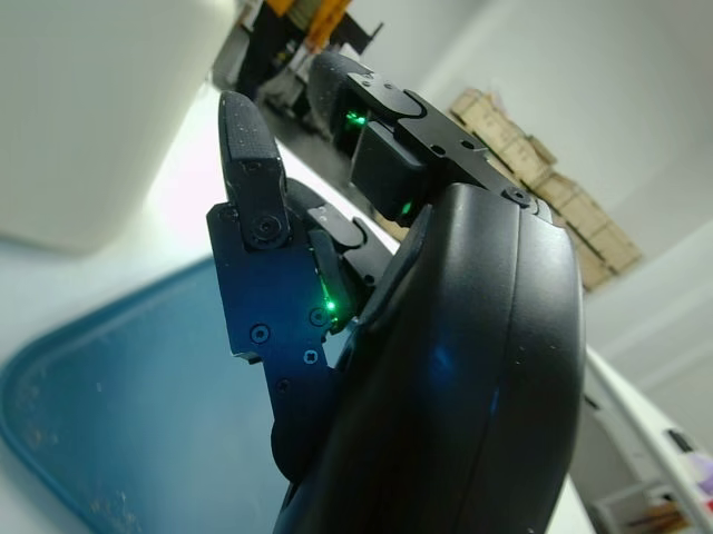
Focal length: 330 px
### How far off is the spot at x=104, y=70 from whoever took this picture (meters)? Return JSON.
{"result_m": 0.140}

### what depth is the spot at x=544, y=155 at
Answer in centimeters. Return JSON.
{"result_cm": 304.7}

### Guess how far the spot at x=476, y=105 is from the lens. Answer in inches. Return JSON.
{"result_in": 124.6}

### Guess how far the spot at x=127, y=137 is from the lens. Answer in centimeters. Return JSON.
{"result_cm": 16.5}

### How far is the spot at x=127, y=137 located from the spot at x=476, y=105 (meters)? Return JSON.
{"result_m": 3.585}

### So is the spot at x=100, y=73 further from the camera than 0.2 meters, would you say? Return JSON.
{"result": false}

